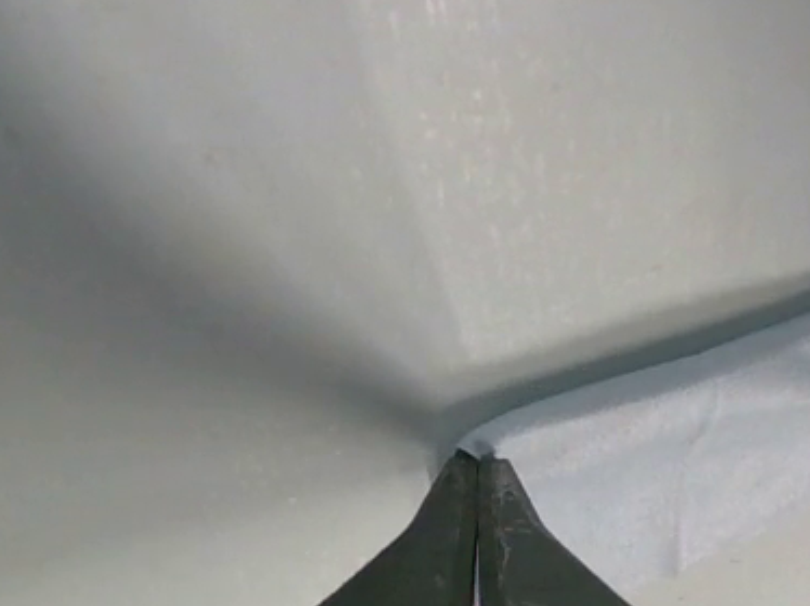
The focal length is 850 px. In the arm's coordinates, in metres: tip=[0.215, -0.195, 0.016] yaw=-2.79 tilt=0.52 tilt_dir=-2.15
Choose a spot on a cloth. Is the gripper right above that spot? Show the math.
Cloth: pixel (655, 468)
Spot straight below the gripper: (456, 430)
Error right in the picture ~ 0.045 m
Error up in the picture ~ -0.024 m
Picture right, in the arm's axes = (cos(yaw), sin(yaw)) = (cos(-2.79), sin(-2.79)) = (-0.939, -0.344)
Picture up, in the arm's axes = (-sin(yaw), cos(yaw)) = (0.344, -0.939)
Move = error right * picture right + error up * picture up = 0.045 * (-0.939, -0.344) + (-0.024) * (0.344, -0.939) = (-0.051, 0.007) m
Target = tip + move = (0.215, -0.195) + (-0.051, 0.007) = (0.164, -0.188) m
Length of the move = sqrt((-0.051)**2 + 0.007**2) = 0.051 m
Lined up (within 0.02 m)? 0.051 >= 0.02, so no
